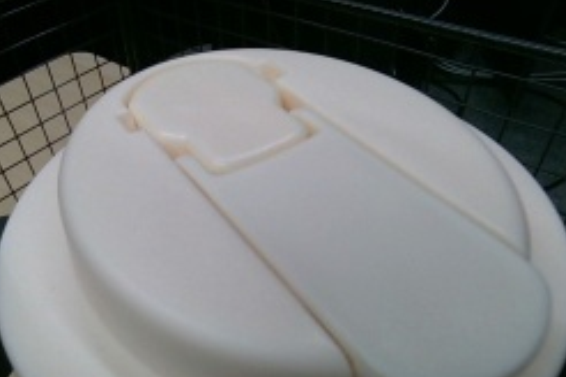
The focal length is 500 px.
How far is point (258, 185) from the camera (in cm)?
6.6
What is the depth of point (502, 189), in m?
0.07
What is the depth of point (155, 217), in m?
0.06
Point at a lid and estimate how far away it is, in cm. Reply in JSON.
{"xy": [295, 219], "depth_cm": 6.2}
